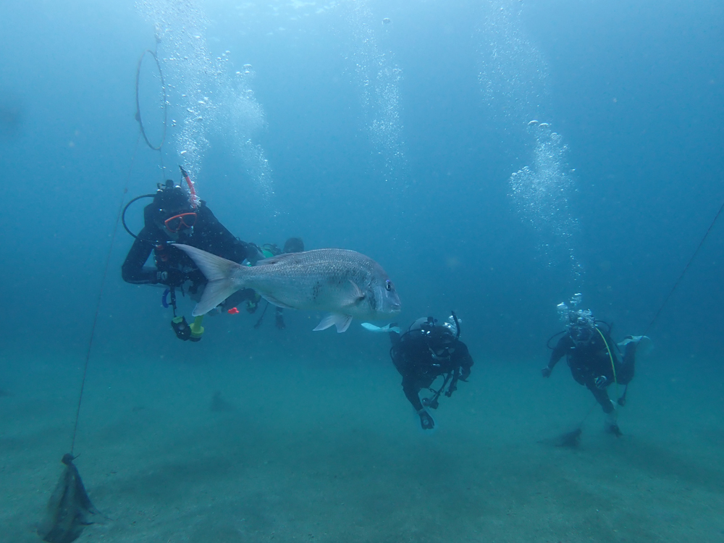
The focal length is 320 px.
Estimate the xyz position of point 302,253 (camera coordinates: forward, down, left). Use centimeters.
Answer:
(280, -16, 51)

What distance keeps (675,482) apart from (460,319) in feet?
73.8

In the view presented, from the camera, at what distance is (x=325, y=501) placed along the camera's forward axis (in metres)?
5.52

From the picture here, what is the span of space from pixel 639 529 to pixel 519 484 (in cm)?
181

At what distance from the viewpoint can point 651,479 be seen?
644 cm

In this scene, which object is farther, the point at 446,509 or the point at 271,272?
the point at 446,509

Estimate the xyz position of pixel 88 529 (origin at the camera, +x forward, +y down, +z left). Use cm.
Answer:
(457, 365, 386)

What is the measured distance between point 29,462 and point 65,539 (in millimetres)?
4817

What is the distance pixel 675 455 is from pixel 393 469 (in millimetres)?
7051

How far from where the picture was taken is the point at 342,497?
5617mm

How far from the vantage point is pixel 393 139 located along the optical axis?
226 feet

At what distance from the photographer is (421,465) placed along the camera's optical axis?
6918 mm

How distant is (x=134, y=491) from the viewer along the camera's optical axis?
571 cm

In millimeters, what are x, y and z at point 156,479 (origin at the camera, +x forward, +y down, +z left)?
(6129, 3948, 3907)

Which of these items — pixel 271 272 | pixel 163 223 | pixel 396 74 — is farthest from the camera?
pixel 396 74

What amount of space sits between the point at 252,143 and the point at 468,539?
82.5m

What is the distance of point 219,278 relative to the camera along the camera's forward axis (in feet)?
8.36

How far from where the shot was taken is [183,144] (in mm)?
38406

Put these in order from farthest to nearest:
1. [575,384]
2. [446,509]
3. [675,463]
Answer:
[575,384] → [675,463] → [446,509]

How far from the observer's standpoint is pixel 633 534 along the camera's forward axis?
4.43m

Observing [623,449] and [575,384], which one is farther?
[575,384]

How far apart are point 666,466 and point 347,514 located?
23.8 ft

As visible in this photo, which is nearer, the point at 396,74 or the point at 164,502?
the point at 164,502
